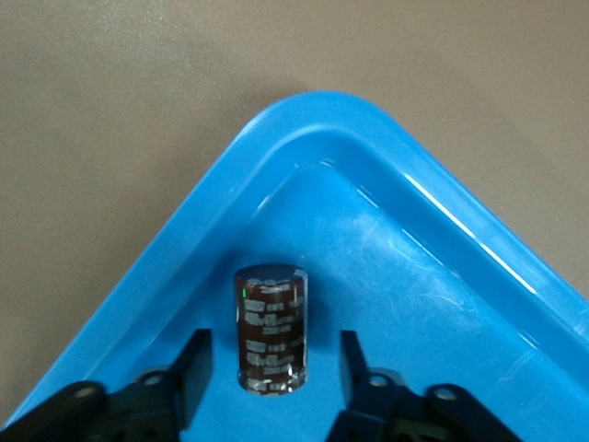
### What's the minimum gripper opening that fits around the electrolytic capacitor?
2.8 cm.

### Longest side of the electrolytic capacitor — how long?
5.3 cm.

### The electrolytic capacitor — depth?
13.9 cm.

